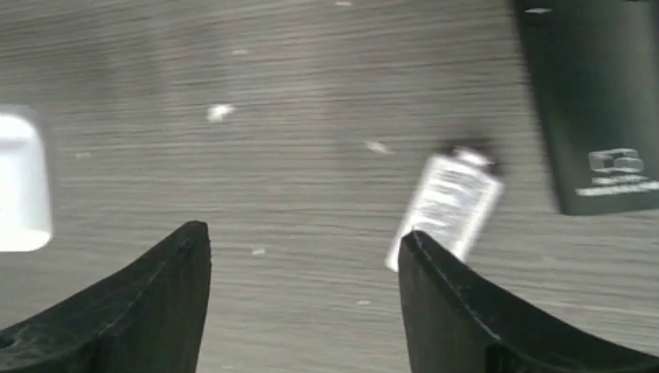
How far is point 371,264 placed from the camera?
0.774ft

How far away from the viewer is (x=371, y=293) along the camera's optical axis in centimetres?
24.2

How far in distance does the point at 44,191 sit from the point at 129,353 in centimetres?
11.5

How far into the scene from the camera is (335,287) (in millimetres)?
248

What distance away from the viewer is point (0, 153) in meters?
0.173

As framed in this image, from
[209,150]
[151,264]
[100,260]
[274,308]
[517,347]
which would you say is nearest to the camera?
[517,347]

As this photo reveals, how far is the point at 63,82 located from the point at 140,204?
2.51 inches

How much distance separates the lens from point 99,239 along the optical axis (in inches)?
11.56

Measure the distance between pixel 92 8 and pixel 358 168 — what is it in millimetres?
126

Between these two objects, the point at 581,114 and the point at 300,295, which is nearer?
the point at 581,114

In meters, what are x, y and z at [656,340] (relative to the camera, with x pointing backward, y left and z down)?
(-0.204, -0.111, 0.053)

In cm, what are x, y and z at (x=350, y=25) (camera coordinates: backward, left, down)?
(-19.7, -0.7, -5.4)

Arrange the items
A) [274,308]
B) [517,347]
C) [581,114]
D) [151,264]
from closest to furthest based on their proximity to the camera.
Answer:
[517,347], [151,264], [581,114], [274,308]

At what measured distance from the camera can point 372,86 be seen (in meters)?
0.203

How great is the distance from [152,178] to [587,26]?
18.5cm

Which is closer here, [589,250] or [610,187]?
[610,187]

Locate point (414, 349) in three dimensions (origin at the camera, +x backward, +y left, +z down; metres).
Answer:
(-0.129, -0.018, 0.035)

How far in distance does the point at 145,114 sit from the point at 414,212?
0.395 ft

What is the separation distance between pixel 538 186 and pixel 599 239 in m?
0.027

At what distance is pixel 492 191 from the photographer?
0.196 meters

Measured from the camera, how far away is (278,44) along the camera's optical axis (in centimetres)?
21.0

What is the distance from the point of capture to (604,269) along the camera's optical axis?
20.0 centimetres

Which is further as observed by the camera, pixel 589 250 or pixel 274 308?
pixel 274 308
